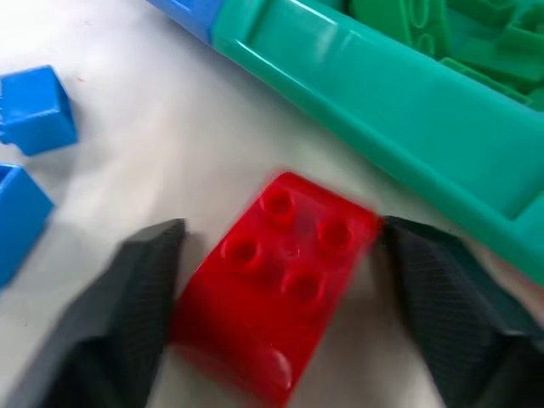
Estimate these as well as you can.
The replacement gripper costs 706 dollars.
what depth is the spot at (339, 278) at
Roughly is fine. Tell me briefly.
Relative to the camera, the spot at (339, 278) sits at a depth of 0.08 m.
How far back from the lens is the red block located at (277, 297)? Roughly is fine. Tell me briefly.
The estimated depth of the red block located at (277, 297) from the camera is 0.08 m.
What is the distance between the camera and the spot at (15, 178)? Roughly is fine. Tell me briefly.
Looking through the camera, the spot at (15, 178) is about 0.09 m away.
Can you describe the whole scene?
A red toy block sits between two dark gripper fingers in the lower part of the view. Blue blocks are at the left edge, and a green container holding green pieces is at the upper right. Parts of the picture are blurry, especially the gripper fingers.
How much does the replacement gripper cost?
706 dollars
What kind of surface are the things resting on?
A plain, whitish surface
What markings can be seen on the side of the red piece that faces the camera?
It has four small round marks arranged in a square near one end.
